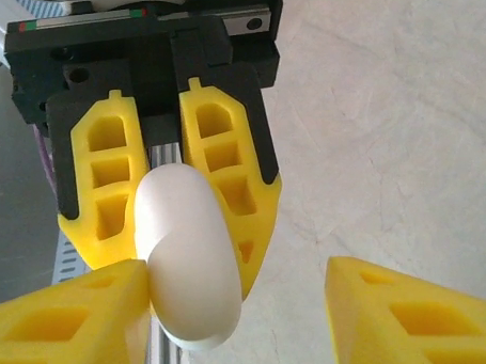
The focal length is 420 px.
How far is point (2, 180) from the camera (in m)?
0.576
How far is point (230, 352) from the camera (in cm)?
39.1
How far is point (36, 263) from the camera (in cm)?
49.3
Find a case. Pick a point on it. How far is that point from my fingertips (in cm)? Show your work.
Where the fingertips would meet: pixel (237, 280), depth ≈ 9.3 cm
Case: pixel (189, 254), depth ≈ 8.9 cm
Ahead = object depth − fingertip depth = 8.9 − 9.3 = -0.4 cm
Right of the fingertips ≈ -1.0 cm
Down from the fingertips ≈ -0.7 cm
Straight-line distance = √(ahead² + right² + down²) = √((-0.4)² + (-1.0)² + (-0.7)²) = 1.3 cm
